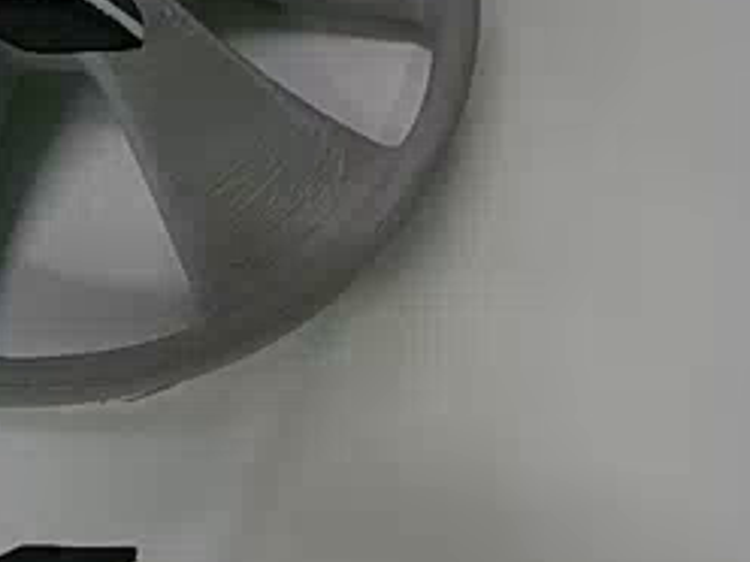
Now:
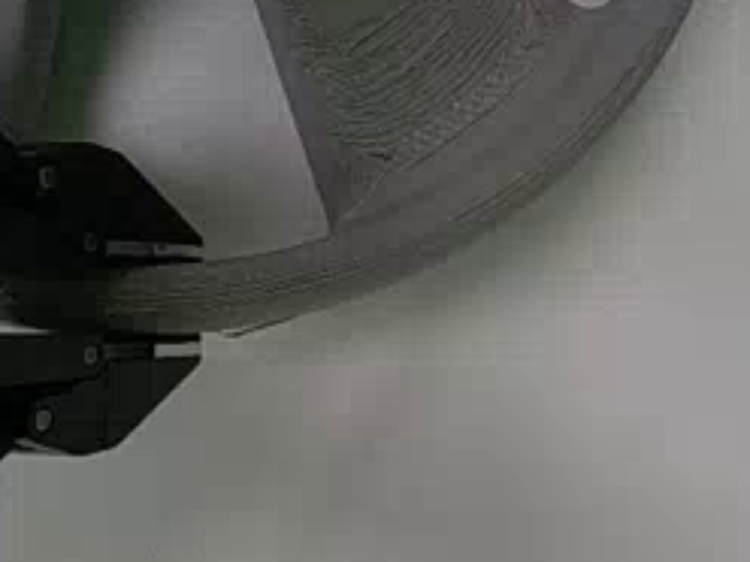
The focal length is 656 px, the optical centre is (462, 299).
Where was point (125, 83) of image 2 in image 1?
[30, 262]
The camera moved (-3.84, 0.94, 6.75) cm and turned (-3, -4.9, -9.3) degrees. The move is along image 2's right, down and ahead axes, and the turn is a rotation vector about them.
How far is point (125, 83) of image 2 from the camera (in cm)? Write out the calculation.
In image 1: (30, 262)
Lens distortion: small
Without the rotation = (30, 262) rotated by (3, 4.9, 9.3) degrees = (117, 168)
Parallax in y = 168 - 83 = 85 px
Pixels from centre = 168 - 299 = -131 px
Depth = (focal length * move down - pixels from centre * move ahead) / parallax = (656 * 0.94 - (-131) * 6.75) / 85 = (616.64 - (-884.25)) / 85 = 1500.89 / 85 = 17.7 cm
